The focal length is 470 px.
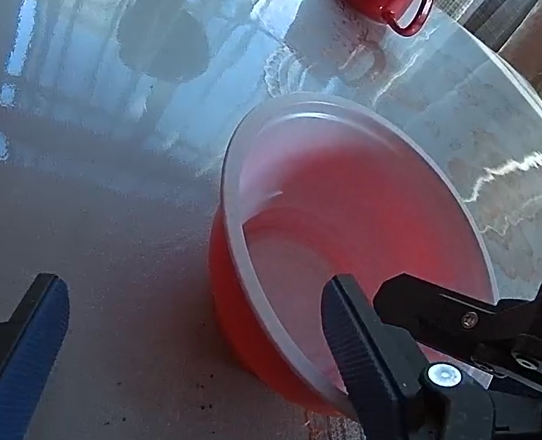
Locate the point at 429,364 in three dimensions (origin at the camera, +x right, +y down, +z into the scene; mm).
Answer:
(32, 29, 85)

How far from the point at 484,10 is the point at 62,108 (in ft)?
3.644

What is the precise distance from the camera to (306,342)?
17.1cm

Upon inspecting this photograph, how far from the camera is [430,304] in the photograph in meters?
0.139

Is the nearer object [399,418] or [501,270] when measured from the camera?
[399,418]

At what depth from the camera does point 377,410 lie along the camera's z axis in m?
0.083

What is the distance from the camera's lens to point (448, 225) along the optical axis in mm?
178

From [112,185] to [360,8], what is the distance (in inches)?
13.74

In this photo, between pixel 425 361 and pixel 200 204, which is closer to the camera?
pixel 425 361

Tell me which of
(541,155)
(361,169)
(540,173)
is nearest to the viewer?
(361,169)

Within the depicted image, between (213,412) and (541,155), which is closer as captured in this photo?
(213,412)

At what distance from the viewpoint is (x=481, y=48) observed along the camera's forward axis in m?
0.727

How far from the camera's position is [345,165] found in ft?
0.588

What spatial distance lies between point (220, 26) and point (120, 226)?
160mm

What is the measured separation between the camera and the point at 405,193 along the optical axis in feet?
0.601

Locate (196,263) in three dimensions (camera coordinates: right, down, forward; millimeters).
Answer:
(-26, 15, 163)

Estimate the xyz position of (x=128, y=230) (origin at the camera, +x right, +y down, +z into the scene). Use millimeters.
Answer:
(-48, 4, 153)

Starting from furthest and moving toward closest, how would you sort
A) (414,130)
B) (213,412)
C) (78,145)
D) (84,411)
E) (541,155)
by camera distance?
(541,155), (414,130), (78,145), (213,412), (84,411)

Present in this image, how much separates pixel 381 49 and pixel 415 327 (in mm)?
319

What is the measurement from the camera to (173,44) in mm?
223

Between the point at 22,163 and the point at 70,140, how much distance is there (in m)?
0.022

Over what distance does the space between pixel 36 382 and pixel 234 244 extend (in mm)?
55

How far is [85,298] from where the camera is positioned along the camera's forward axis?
0.131m
